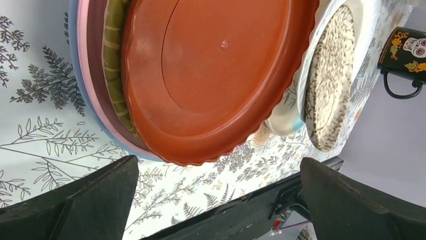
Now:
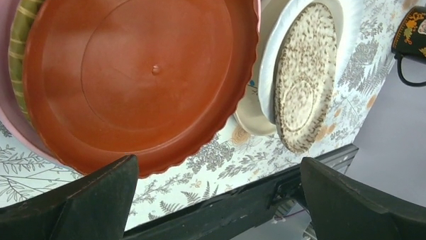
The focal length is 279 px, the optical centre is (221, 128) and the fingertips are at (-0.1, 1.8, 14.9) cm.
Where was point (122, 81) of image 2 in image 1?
[194, 53]
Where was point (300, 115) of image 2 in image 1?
[323, 114]
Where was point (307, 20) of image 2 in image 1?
[335, 20]
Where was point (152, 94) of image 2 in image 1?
[215, 73]
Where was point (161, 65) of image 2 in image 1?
[228, 41]
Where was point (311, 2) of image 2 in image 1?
[344, 2]
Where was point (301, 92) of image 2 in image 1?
[326, 91]
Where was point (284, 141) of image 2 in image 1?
[315, 137]
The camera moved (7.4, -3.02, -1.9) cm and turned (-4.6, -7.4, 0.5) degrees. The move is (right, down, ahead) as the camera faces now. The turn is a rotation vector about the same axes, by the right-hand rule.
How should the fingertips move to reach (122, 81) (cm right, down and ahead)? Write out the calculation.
Same point in image 1: (194, 53)
Lens distortion: small
With the camera's turn undone = (194, 53) rotated by (4.6, 7.4, -0.5) degrees = (229, 29)
Shift in x = 229 - 122 = 107 px
Pixels from centre = 229 - 221 = 8 px
Depth = (focal length · move right - pixels from centre · move ahead) / shift = (279 · 7.4 - 8 · (-1.9)) / 107 = (2064.6 - (-15.2)) / 107 = 2079.8 / 107 = 19.4 cm
Right of the camera = (x - centre x) · depth / focal length = (122 - 221) · 19.4 / 279 = -6.9 cm
Down from the camera = (y - centre y) · depth / focal length = (81 - 128) · 19.4 / 279 = -3.3 cm
Offset = (right, down, depth) - fingertips = (-6.9, -3.3, 19.4) - (-0.1, 1.8, 14.9) = (-6.8, -5.1, 4.5) cm
If I closed now, would that point be between the fingertips? no
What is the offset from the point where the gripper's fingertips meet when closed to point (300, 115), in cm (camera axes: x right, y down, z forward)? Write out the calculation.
Same point in image 1: (323, 114)
Lens distortion: small
With the camera's turn undone = (323, 114) rotated by (4.6, 7.4, -0.5) degrees = (367, 89)
Shift in x = 367 - 300 = 67 px
Pixels from centre = 367 - 221 = 146 px
Depth = (focal length · move right - pixels from centre · move ahead) / shift = (279 · 7.4 - 146 · (-1.9)) / 67 = (2064.6 - (-277.4)) / 67 = 2342 / 67 = 35.0 cm
Right of the camera = (x - centre x) · depth / focal length = (300 - 221) · 35.0 / 279 = 9.9 cm
Down from the camera = (y - centre y) · depth / focal length = (115 - 128) · 35.0 / 279 = -1.6 cm
Offset = (right, down, depth) - fingertips = (9.9, -1.6, 35.0) - (-0.1, 1.8, 14.9) = (10.0, -3.4, 20.1) cm
If I closed now, would that point be between the fingertips? no
